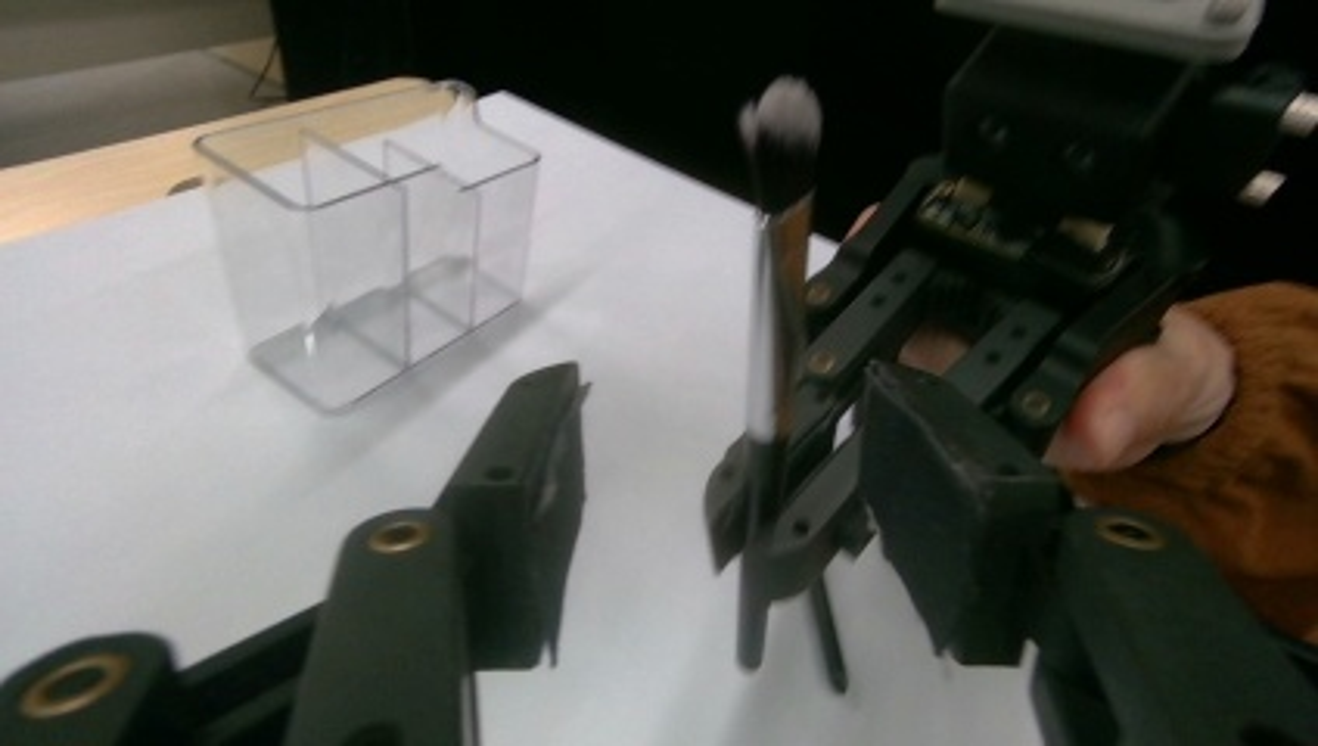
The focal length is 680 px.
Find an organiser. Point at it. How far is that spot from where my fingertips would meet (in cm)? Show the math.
Where the fingertips would meet: at (717, 418), depth ≈ 11.4 cm
Organiser: at (371, 194), depth ≈ 24.0 cm
Forward = object depth - fingertip depth = 24.0 - 11.4 = 12.6 cm
Right of the fingertips ≈ -11.3 cm
Down from the fingertips ≈ -7.2 cm
Distance = sqrt(forward^2 + right^2 + down^2) = sqrt(12.6^2 + (-11.3)^2 + (-7.2)^2) = 18.4 cm
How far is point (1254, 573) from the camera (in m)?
0.231
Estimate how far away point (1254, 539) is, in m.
0.226
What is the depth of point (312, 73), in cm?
123.4
